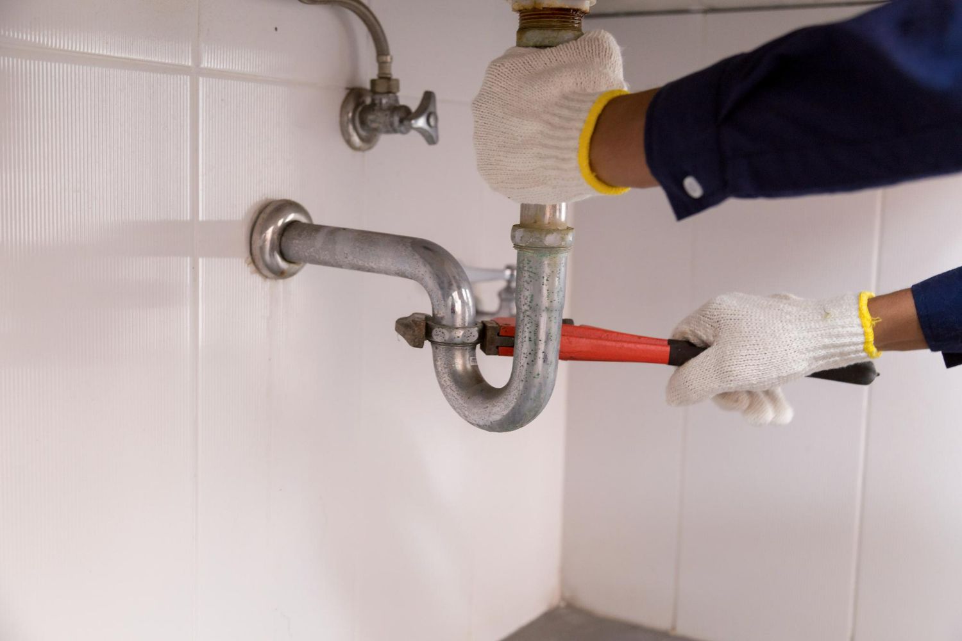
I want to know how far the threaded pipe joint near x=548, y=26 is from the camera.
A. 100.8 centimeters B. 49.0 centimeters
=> A.
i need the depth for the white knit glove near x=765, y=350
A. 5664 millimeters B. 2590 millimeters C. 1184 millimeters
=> C.
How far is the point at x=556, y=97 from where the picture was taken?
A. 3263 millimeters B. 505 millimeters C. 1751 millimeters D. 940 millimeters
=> D.
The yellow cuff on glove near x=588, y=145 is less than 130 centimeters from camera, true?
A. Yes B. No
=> A.
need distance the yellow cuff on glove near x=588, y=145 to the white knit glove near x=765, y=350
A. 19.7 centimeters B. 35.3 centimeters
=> B.
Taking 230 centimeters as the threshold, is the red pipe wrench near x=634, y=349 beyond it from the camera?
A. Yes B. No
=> B.
